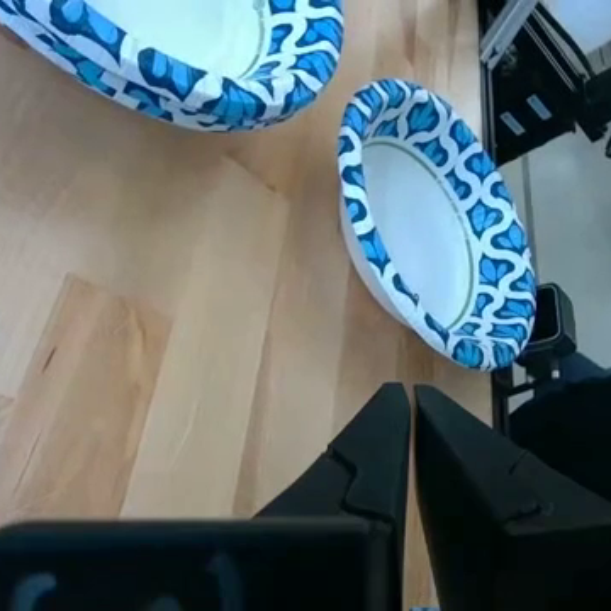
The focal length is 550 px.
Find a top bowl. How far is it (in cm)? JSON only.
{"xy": [435, 236], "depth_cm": 38.2}
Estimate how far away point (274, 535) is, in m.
0.03
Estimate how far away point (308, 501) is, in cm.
6.1
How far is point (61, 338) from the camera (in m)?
0.19
